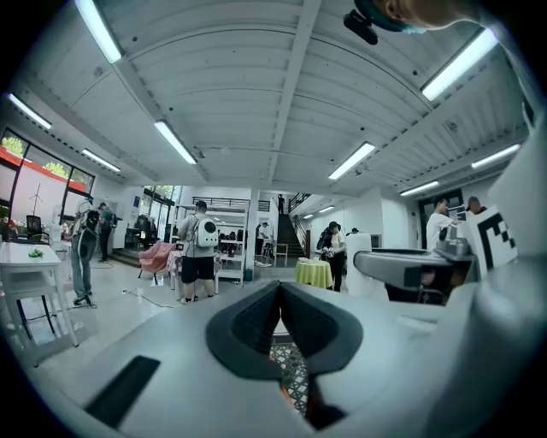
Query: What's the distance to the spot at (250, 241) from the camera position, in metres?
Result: roughly 3.434 m
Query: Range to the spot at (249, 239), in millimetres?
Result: roughly 3435 mm
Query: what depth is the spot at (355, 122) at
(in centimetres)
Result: roughly 152.7 cm
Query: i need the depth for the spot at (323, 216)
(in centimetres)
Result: roughly 498.3 cm
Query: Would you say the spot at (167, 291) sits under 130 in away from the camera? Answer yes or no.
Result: yes
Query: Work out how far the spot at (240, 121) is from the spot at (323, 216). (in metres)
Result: roughly 4.352 m
